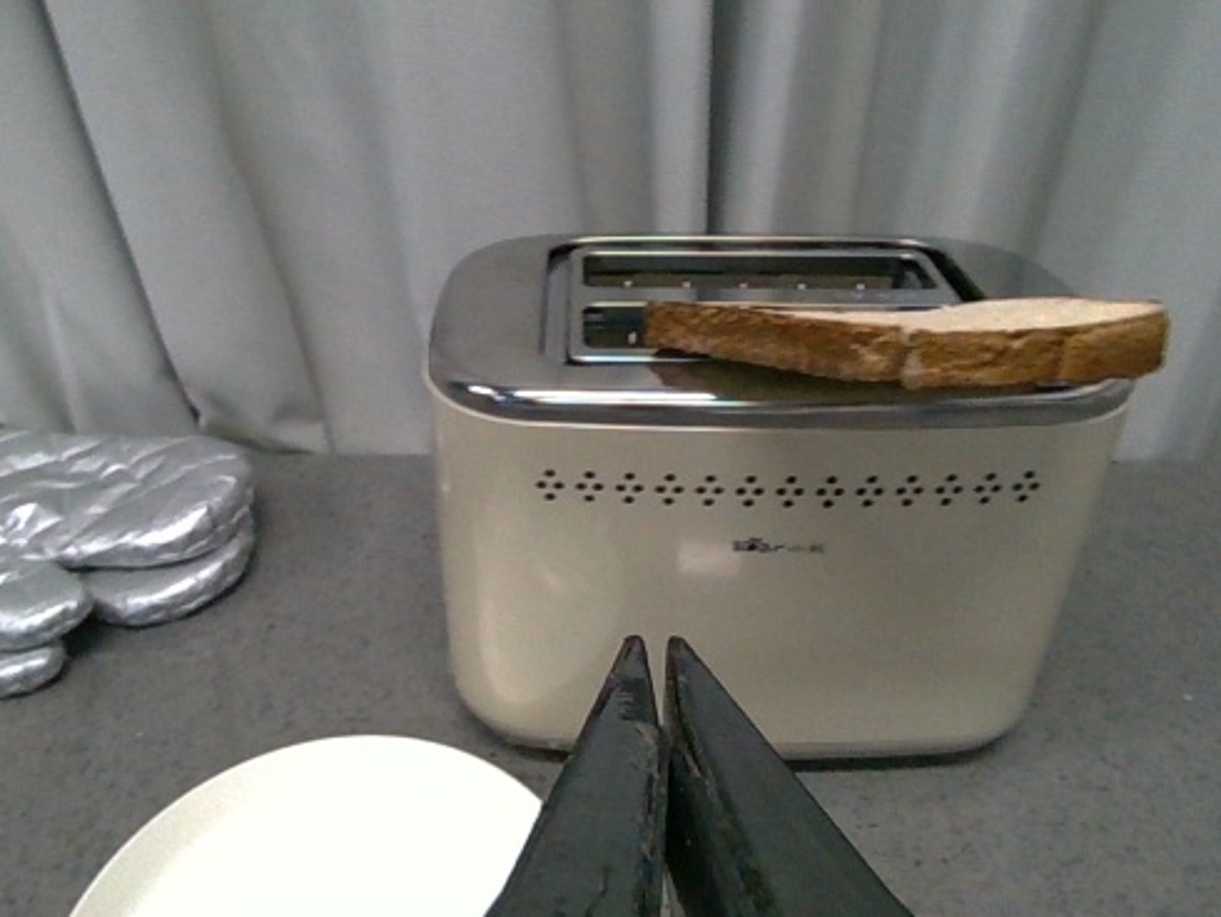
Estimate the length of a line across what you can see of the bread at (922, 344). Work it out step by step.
Physical span ≈ 14.0 cm
Endpoints: (656, 348), (1167, 341)
Span in the image = √((1167 − 656)² + (348 − 341)²) = 511 px
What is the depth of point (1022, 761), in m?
0.418
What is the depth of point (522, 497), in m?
0.341
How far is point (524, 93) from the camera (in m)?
0.507
